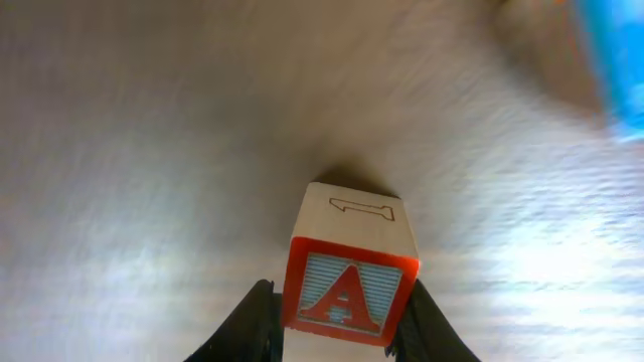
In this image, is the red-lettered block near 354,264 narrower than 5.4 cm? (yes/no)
Yes.
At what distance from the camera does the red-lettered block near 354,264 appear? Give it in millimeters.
About 73 mm.
